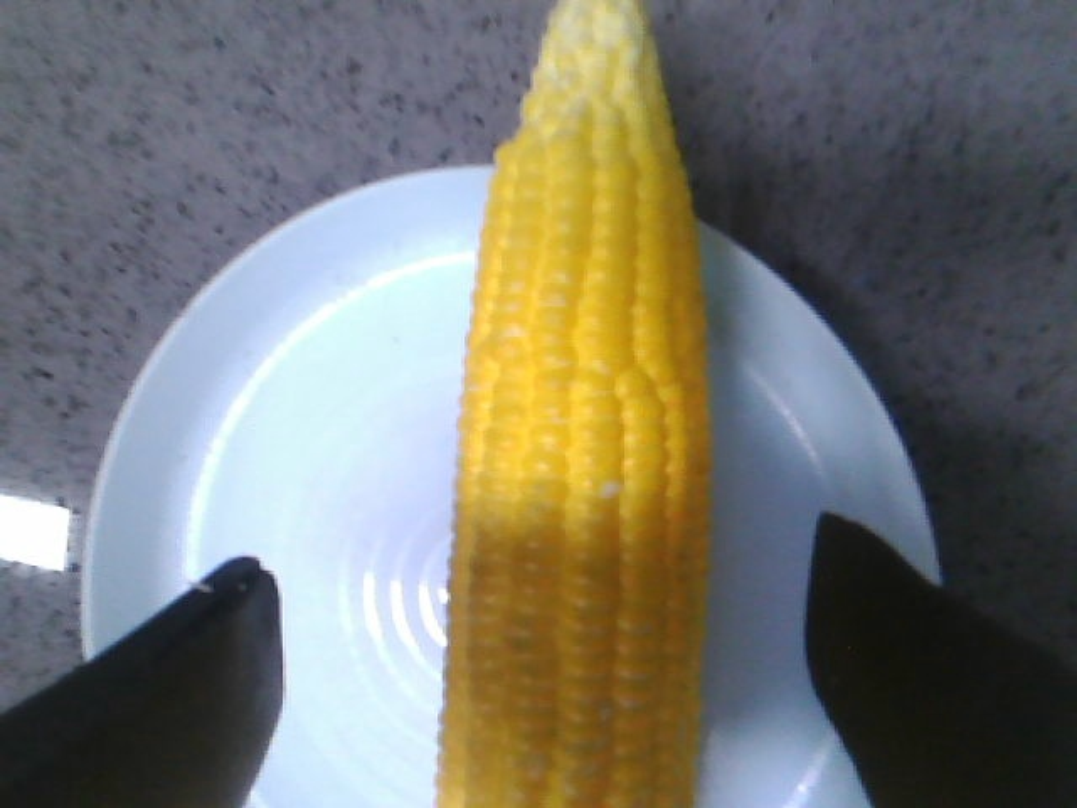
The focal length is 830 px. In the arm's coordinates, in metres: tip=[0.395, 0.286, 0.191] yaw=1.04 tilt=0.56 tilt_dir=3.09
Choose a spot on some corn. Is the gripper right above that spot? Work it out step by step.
Corn: pixel (578, 576)
Where the gripper would land: (569, 604)
Error right in the image ≈ 0.001 m
Error up in the image ≈ 0.004 m
Image right, in the arm's axes = (cos(yaw), sin(yaw)) = (cos(1.04), sin(1.04)) = (0.506, 0.862)
Image up, in the arm's axes = (-sin(yaw), cos(yaw)) = (-0.862, 0.506)
Move = error right × image right + error up × image up = 0.001 × (0.506, 0.862) + 0.004 × (-0.862, 0.506) = (-0.003, 0.003) m
New position = tip + move = (0.395, 0.286) + (-0.003, 0.003) = (0.392, 0.289) m
Length of the move = √((-0.003)² + 0.003²) = 0.004 m
Lined up (within 0.02 m)? 0.004 < 0.02, so yes
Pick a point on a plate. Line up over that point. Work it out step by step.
Plate: pixel (286, 430)
Where the gripper would land: (569, 604)
Error right in the image ≈ -0.084 m
Error up in the image ≈ 0.034 m
Image right, in the arm's axes = (cos(yaw), sin(yaw)) = (cos(1.04), sin(1.04)) = (0.506, 0.862)
Image up, in the arm's axes = (-sin(yaw), cos(yaw)) = (-0.862, 0.506)
Move = error right × image right + error up × image up = -0.084 × (0.506, 0.862) + 0.034 × (-0.862, 0.506) = (-0.072, -0.055) m
New position = tip + move = (0.395, 0.286) + (-0.072, -0.055) = (0.323, 0.231) m
Length of the move = √((-0.072)² + (-0.055)²) = 0.091 m
Lined up before moving (within 0.02 m)? 0.091 ≥ 0.02, so no
